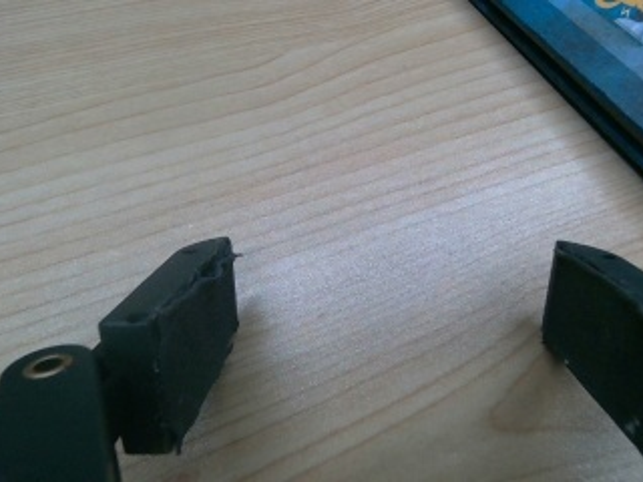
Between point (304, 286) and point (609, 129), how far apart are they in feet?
0.334

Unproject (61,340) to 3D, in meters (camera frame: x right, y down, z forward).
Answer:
(-0.060, 0.023, 0.104)

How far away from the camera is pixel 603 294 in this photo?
0.226ft

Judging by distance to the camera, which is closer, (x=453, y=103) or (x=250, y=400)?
(x=250, y=400)

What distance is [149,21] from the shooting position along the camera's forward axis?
163 millimetres

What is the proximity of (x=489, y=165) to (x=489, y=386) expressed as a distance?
62mm

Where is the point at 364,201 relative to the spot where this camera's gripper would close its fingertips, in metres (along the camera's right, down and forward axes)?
(-0.006, -0.017, 0.007)

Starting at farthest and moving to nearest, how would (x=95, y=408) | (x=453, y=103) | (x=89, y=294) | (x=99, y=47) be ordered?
(x=99, y=47) > (x=453, y=103) > (x=89, y=294) > (x=95, y=408)

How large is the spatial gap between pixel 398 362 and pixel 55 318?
8.2 centimetres

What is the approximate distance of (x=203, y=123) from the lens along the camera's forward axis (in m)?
0.136

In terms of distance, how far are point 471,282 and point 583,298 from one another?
0.032 metres

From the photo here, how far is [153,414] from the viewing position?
0.066 m

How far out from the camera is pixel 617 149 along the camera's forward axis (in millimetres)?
122

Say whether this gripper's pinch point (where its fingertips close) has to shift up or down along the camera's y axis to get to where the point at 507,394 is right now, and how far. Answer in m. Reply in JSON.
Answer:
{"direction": "down", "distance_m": 0.027}

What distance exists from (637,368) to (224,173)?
0.106 meters

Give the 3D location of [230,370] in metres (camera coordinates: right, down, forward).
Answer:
(-0.020, 0.029, 0.099)

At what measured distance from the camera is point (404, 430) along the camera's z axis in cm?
9.0

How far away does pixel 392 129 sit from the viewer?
13.1 cm

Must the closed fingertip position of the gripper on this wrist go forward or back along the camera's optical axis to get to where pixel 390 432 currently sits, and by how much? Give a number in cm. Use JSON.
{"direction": "back", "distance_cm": 2.2}

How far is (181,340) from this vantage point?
0.070m

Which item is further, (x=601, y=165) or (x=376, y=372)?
(x=601, y=165)

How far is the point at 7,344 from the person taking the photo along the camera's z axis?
0.104 metres

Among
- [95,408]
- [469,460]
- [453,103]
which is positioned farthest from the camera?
[453,103]

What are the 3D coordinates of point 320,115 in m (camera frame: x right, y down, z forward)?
(0.000, -0.039, 0.135)

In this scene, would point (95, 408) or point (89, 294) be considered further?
point (89, 294)

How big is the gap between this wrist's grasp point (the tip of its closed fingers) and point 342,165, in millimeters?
33

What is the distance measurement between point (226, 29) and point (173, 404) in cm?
13.7
